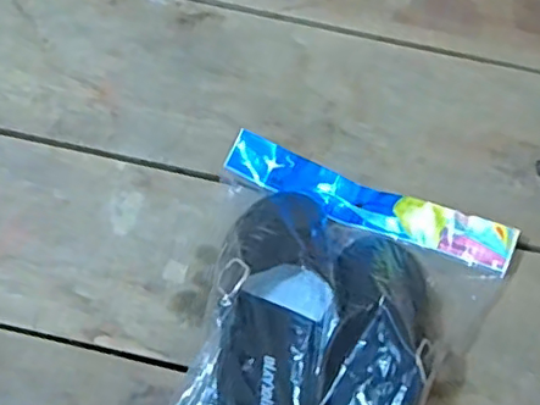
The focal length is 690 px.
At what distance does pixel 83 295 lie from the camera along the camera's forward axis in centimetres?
65.8

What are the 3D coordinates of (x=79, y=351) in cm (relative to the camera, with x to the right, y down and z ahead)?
(-17.9, 14.1, 64.1)

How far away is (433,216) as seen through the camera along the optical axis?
0.65 meters

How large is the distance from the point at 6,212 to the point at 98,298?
4.95 inches

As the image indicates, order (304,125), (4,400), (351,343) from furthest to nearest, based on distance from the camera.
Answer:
(304,125), (4,400), (351,343)

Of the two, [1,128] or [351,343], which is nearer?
[351,343]

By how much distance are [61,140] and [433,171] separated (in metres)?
0.37

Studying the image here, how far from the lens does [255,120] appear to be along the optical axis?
2.318 ft

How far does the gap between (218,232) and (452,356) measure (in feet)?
0.82

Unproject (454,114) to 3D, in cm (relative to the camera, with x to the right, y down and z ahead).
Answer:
(18.5, -8.8, 70.3)

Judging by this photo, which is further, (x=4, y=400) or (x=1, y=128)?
(x=1, y=128)

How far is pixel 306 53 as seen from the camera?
2.385 ft

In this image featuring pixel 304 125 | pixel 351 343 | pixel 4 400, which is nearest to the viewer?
pixel 351 343

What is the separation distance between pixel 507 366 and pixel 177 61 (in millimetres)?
446

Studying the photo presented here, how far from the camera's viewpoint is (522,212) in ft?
2.24

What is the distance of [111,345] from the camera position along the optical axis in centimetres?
64.6

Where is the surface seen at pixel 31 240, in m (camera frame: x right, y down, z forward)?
(-0.233, 0.038, 0.668)

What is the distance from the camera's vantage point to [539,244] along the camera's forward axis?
678 mm

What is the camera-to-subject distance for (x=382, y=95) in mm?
714

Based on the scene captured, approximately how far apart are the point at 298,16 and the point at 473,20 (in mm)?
184

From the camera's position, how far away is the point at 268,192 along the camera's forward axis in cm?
65.6

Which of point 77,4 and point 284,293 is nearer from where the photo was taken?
point 284,293

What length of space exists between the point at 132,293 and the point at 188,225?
0.09m
